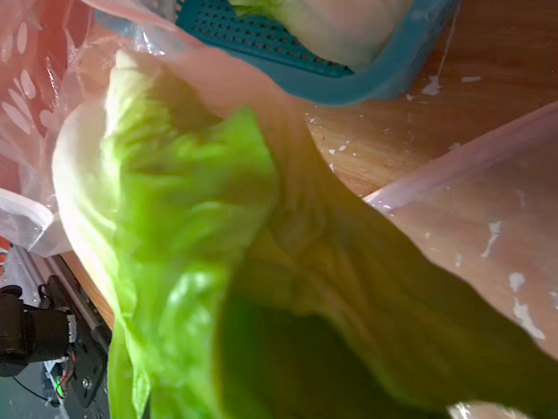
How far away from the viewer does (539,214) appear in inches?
9.66

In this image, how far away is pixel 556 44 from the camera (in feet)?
0.83

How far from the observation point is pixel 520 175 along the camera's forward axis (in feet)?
0.83

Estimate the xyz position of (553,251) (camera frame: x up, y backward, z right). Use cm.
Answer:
(-2.0, -24.0, 14.0)

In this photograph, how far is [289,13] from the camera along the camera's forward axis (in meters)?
0.27

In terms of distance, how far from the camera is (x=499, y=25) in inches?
10.58

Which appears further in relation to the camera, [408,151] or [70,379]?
[70,379]

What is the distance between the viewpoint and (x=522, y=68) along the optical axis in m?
0.26

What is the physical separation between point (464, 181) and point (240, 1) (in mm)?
218

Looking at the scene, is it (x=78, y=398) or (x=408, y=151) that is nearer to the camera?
(x=408, y=151)

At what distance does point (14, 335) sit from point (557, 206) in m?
0.48

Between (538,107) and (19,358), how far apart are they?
50.6 centimetres

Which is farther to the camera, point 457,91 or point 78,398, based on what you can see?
point 78,398

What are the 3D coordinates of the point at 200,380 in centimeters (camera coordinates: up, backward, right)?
(-2.8, -6.2, -1.4)

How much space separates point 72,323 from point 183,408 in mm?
477

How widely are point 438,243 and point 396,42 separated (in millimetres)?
130

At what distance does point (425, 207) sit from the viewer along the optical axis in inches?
10.71

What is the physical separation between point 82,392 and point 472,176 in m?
0.47

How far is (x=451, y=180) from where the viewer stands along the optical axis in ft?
0.88

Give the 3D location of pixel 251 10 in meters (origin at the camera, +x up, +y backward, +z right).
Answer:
(0.160, -0.306, -0.025)

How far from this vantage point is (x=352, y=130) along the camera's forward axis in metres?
0.30
